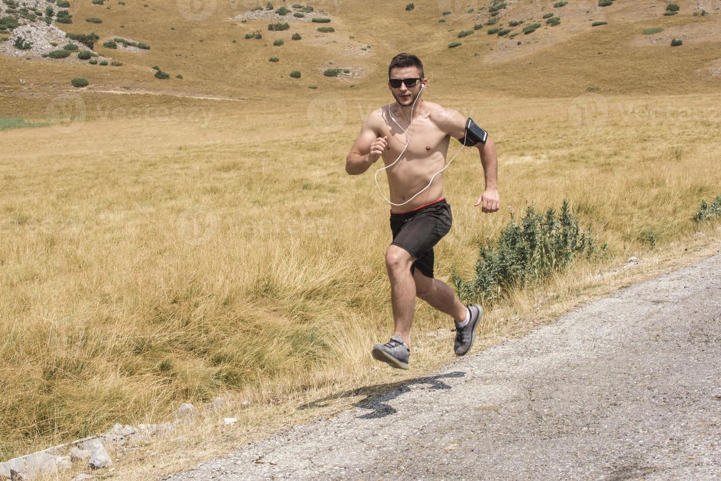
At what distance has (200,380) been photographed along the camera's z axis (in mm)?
6305

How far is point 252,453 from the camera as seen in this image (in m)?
3.70

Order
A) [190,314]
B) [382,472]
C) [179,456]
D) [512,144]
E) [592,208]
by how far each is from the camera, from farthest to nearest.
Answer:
[512,144] → [592,208] → [190,314] → [179,456] → [382,472]

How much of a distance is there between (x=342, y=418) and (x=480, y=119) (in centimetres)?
4375

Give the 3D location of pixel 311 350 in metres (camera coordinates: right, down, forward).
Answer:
(-0.52, 1.15, 7.05)

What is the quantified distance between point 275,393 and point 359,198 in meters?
11.6

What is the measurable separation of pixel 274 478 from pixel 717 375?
2.79m

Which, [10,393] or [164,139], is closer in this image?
[10,393]

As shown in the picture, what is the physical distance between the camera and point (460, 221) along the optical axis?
1099 cm

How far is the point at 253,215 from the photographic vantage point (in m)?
14.4

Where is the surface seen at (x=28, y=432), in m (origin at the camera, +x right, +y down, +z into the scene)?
(-2.61, 1.51, 5.29)

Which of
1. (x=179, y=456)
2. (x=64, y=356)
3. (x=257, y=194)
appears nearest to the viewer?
(x=179, y=456)

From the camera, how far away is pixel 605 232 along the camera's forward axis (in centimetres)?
1063

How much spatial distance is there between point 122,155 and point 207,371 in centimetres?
2736

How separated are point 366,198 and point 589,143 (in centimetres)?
1361

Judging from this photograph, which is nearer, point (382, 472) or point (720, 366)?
point (382, 472)

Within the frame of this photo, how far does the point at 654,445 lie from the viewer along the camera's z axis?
3.33 meters

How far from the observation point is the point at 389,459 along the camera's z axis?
11.3ft

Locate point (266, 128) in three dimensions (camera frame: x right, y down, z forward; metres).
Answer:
(-6.59, -7.86, 47.22)

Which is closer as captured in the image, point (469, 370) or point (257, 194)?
point (469, 370)

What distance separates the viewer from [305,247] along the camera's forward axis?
9391 millimetres

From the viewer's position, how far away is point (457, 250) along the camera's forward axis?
9633mm

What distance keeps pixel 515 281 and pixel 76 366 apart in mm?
4840
